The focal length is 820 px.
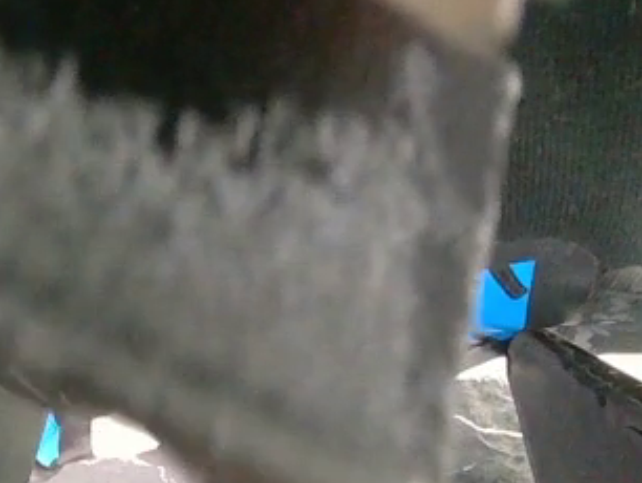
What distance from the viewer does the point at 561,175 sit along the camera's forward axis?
0.513ft

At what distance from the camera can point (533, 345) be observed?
14.0 centimetres

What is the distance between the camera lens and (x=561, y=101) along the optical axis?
147mm

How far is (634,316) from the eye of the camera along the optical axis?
0.180m

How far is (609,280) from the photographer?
172mm

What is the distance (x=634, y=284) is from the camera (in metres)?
0.173

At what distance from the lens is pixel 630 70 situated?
0.477 ft

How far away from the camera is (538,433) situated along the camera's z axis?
0.446ft
